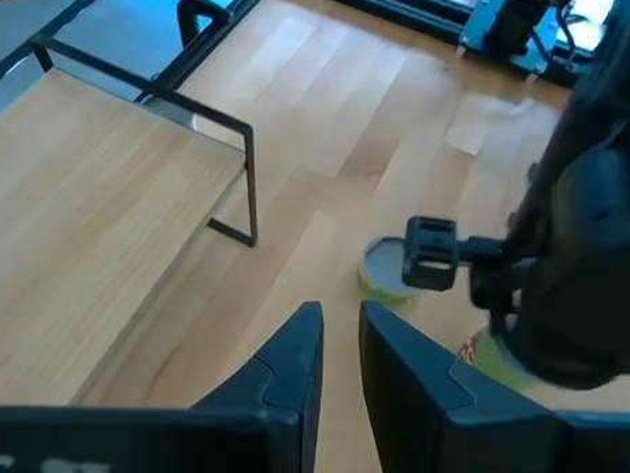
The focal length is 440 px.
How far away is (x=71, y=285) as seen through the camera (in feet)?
0.933

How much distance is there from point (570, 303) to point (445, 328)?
0.927 feet

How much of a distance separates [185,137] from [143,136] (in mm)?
34

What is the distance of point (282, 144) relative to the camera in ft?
1.809

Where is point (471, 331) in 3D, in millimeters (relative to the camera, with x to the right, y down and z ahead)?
(159, 96, 455)

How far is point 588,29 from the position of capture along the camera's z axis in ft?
2.346

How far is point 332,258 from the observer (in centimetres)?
48.1

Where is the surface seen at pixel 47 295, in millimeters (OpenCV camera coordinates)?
(-175, 38, 279)

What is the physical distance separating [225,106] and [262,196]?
14.9cm

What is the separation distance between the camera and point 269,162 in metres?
0.536

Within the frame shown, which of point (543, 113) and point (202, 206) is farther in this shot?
point (543, 113)

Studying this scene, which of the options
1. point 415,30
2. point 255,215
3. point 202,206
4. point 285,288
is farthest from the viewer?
point 415,30

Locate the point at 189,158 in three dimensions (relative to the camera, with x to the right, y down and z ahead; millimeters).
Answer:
(-98, -61, 345)

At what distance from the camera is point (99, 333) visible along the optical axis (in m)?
0.271

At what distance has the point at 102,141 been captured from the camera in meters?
0.345

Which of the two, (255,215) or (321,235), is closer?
(255,215)

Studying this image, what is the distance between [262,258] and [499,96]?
41.5cm

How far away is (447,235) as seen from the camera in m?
0.308

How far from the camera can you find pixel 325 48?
64.8cm

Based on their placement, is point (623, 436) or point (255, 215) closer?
point (623, 436)

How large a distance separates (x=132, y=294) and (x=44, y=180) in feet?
0.394

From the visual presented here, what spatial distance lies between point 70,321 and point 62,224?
7.5cm

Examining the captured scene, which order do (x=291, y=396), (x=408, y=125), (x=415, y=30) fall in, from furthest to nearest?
(x=415, y=30) > (x=408, y=125) > (x=291, y=396)
